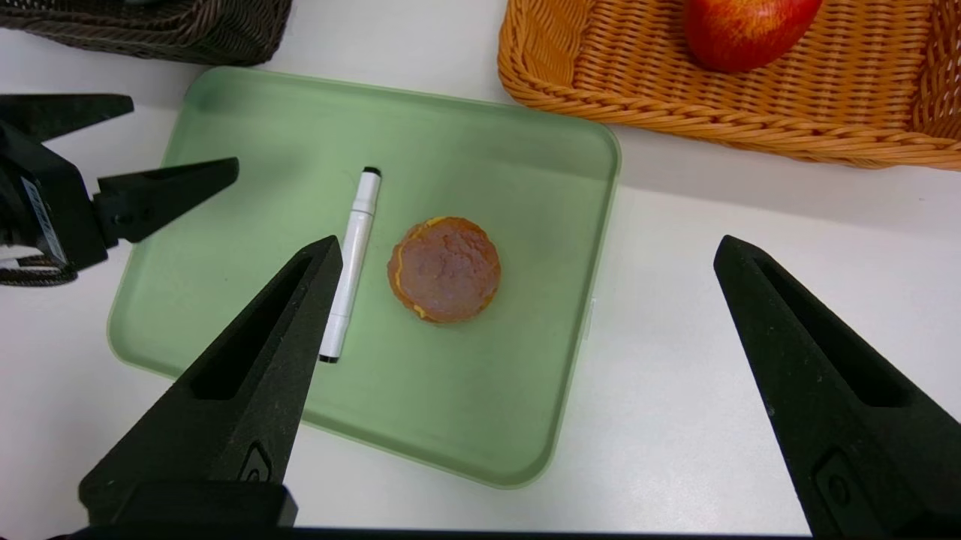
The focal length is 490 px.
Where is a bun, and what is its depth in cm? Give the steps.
Pixel: (445, 268)
Opposite edges: (412, 311), (482, 228)
Size in pixels = sqrt((482 - 412)**2 + (311 - 228)**2) = 109 px
Actual size ~ 7.3 cm
Distance = focal length * actual size / size in pixels = 490 * 7.3 / 109 = 32.8 cm
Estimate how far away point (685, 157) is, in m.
0.35
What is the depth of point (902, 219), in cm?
32.0
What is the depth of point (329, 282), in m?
0.11
